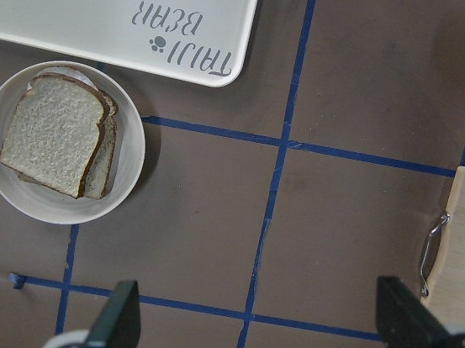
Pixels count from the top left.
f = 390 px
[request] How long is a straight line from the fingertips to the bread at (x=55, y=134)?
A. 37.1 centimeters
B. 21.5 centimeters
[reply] A.
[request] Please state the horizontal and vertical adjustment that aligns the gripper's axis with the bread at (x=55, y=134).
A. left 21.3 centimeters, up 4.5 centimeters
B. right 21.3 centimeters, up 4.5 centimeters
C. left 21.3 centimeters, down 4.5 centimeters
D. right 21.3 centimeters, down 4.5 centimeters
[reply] A.
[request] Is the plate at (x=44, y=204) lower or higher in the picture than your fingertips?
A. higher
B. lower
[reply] A.
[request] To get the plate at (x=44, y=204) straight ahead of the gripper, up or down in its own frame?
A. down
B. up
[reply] A.
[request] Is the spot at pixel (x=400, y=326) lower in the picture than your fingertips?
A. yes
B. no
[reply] A.
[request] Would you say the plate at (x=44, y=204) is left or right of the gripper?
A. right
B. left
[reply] B.
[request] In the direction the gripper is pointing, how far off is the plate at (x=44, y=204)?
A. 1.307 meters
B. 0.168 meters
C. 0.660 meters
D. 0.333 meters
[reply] D.
